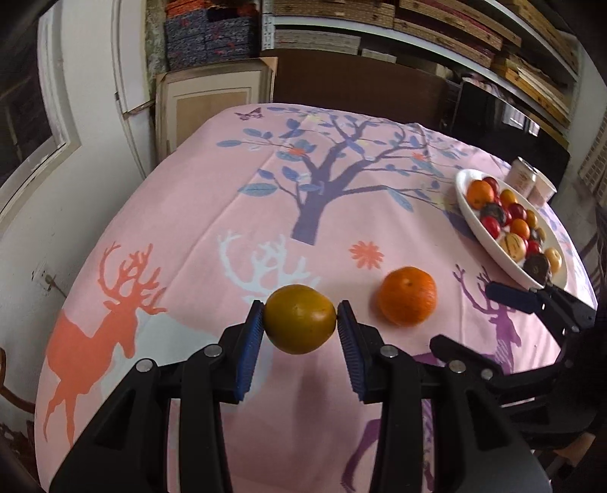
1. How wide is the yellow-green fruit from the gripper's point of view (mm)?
37 millimetres.
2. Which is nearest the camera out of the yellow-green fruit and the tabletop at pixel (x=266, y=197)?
The yellow-green fruit.
